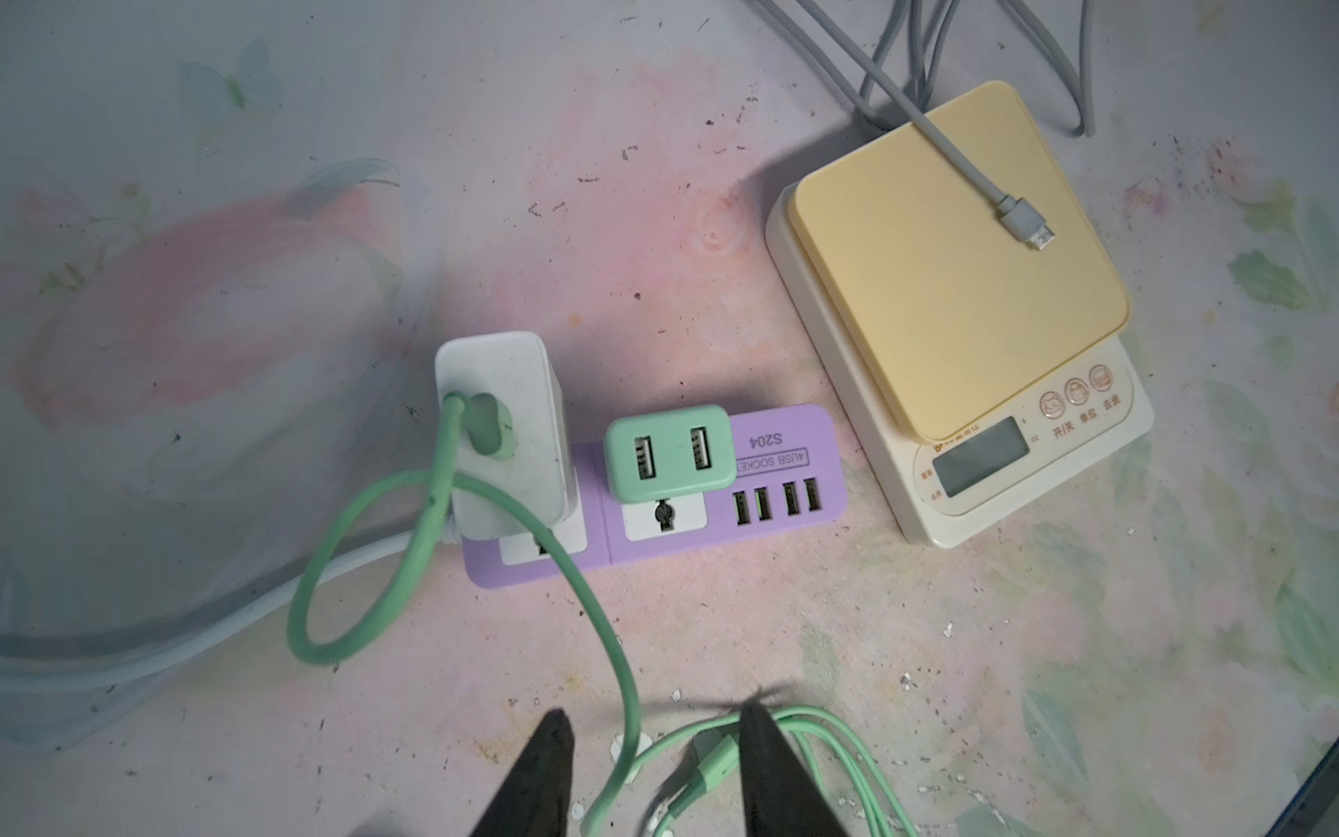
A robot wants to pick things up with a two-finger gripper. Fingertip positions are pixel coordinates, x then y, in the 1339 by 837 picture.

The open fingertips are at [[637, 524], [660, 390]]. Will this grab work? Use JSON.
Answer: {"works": true}

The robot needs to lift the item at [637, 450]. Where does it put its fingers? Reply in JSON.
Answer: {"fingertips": [[651, 389], [672, 525]]}

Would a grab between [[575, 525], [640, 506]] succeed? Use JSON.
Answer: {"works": false, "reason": "finger_hits_object"}

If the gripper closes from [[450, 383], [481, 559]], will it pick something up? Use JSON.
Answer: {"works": false, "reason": "slips"}

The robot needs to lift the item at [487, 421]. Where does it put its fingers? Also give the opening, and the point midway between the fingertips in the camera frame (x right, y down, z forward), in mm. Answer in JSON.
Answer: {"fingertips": [[384, 541], [429, 661]], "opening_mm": 35, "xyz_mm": [-72, 42, 137]}

